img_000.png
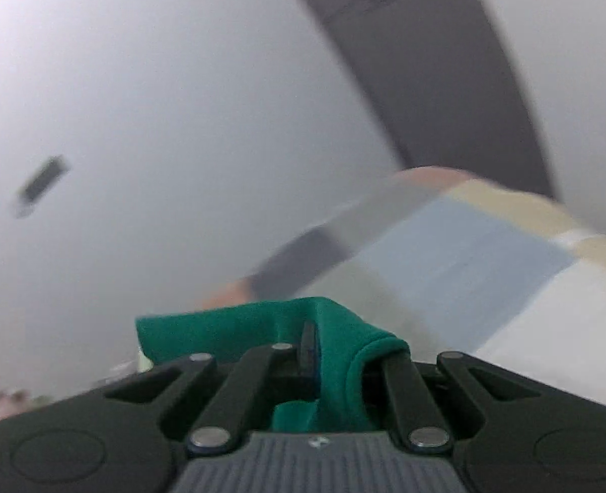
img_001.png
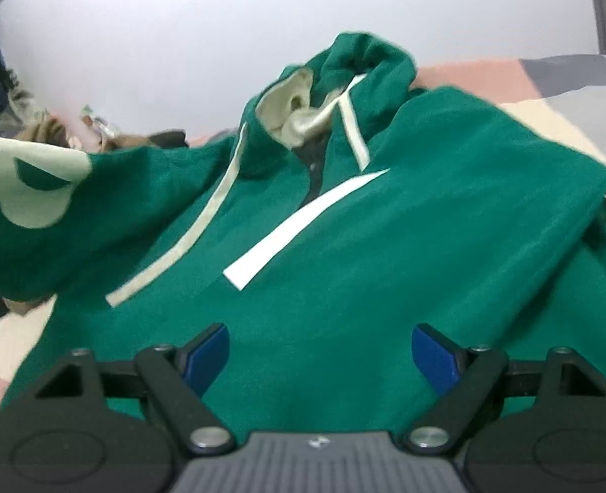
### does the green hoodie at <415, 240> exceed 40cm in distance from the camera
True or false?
false

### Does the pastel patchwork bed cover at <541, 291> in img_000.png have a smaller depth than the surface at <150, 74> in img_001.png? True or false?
true

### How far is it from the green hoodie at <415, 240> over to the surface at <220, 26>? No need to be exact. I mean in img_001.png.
162cm

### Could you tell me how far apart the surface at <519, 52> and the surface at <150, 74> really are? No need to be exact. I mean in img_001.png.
174cm

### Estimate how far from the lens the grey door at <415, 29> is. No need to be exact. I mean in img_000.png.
99cm

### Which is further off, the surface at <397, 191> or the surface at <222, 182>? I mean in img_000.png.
the surface at <222, 182>

